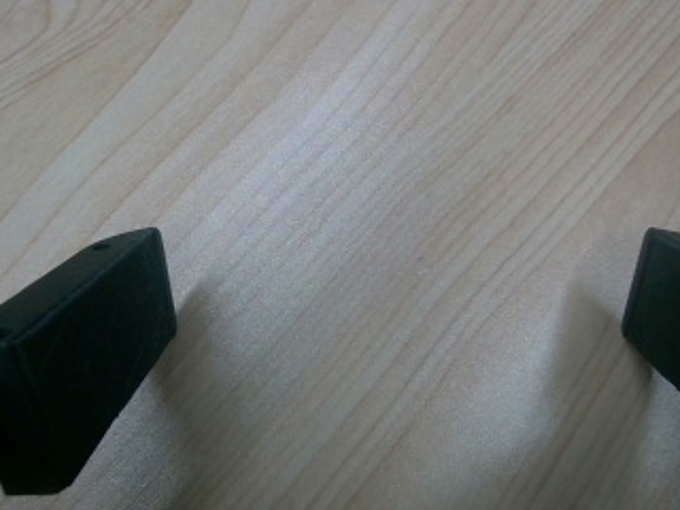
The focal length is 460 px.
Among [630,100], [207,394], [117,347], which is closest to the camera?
[117,347]

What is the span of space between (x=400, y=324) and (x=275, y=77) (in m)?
0.073

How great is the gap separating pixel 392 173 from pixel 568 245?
43 mm

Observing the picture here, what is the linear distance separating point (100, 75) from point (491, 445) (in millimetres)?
129

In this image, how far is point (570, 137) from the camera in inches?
4.36

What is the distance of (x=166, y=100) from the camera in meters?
0.119

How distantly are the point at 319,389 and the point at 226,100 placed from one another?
2.98 inches

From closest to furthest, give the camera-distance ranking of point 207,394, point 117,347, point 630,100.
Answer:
point 117,347 < point 207,394 < point 630,100

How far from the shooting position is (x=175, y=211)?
0.351ft

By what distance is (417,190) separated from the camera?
0.106 m

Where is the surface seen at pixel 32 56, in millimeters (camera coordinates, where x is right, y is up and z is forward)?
(-82, 53, 127)

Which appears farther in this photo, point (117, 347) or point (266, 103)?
point (266, 103)

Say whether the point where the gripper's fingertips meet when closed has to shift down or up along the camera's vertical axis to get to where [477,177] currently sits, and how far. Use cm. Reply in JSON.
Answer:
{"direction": "up", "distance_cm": 2.5}

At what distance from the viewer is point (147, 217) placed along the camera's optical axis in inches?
4.19

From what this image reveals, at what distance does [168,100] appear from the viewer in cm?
11.9

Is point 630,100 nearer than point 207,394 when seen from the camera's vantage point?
No

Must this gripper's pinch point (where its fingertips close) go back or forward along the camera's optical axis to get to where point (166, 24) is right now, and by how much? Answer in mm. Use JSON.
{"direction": "forward", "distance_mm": 18}

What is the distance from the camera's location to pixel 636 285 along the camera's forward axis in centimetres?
8.0

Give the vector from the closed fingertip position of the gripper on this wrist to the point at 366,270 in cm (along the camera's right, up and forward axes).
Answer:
(-1.1, 0.3, -1.2)

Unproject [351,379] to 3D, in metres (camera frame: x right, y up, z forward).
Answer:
(0.002, -0.025, 0.091)

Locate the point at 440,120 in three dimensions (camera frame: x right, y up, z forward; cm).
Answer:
(2.5, 3.4, 11.4)

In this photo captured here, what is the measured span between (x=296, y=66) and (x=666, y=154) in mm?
96

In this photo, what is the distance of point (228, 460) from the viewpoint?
0.284 feet

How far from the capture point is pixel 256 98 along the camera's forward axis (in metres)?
0.119

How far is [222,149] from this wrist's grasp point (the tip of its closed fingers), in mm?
55

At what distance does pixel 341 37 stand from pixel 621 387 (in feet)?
0.359
